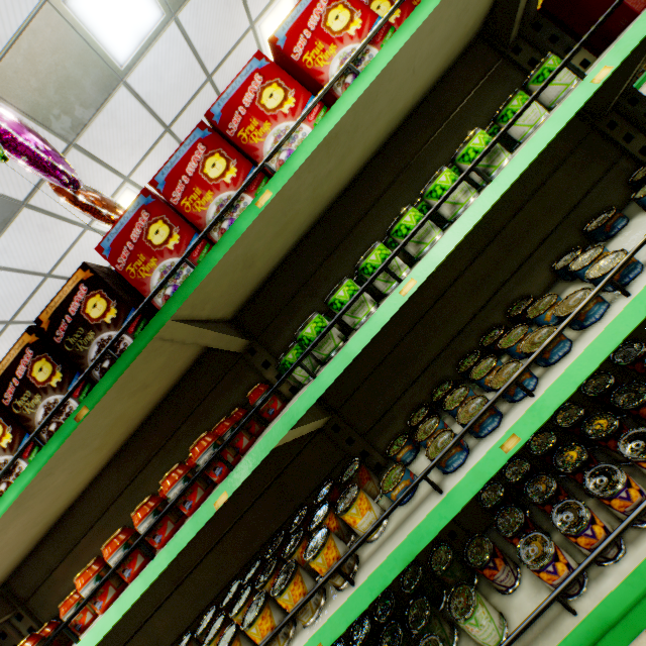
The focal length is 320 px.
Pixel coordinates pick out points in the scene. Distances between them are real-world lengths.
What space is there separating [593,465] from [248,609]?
1492 millimetres

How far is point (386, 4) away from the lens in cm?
135

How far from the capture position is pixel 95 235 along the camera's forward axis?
473cm

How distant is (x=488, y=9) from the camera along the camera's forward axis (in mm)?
1509

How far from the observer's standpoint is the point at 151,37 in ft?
11.4

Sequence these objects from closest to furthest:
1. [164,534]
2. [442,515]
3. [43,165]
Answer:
[442,515], [164,534], [43,165]

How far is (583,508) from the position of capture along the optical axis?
3.82 feet

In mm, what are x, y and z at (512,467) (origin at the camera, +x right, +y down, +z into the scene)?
(934, 715, 1594)

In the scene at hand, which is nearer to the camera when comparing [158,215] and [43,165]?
[158,215]

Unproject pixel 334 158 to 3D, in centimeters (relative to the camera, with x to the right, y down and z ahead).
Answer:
(5, -67, 132)

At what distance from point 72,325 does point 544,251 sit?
2.19 metres

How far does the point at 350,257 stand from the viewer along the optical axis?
5.67 ft

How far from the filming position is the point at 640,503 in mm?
1114

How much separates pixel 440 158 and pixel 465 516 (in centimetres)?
187

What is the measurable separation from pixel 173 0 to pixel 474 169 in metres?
4.19

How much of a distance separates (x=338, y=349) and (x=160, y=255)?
0.77 metres

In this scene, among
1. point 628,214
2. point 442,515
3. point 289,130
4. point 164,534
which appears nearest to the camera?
point 442,515

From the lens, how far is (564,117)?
3.49 ft

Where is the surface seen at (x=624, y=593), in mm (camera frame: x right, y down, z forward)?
(987, 884, 1058)

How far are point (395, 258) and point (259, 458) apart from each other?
87cm

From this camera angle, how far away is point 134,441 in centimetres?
183

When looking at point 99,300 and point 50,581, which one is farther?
point 50,581
